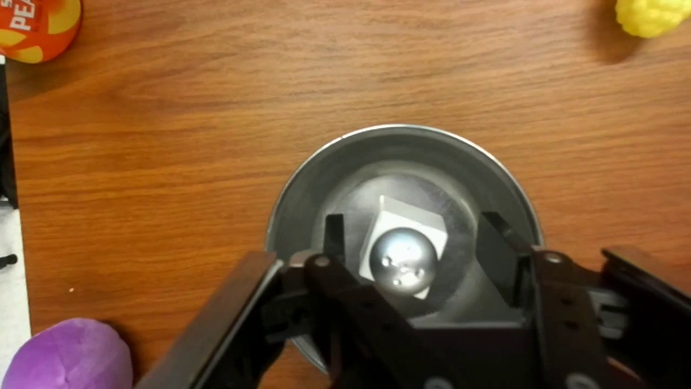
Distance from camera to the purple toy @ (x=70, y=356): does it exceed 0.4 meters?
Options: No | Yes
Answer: No
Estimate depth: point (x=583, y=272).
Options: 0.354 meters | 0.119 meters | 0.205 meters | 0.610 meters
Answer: 0.119 meters
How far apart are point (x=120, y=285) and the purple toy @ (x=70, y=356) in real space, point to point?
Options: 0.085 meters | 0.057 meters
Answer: 0.057 meters
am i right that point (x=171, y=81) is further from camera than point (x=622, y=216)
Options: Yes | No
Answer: Yes
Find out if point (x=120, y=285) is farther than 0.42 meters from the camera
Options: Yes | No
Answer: No
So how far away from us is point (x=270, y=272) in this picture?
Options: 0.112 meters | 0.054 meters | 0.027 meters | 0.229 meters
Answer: 0.112 meters
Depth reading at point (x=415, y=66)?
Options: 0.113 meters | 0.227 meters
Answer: 0.227 meters
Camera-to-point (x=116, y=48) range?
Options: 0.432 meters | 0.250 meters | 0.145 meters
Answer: 0.250 meters
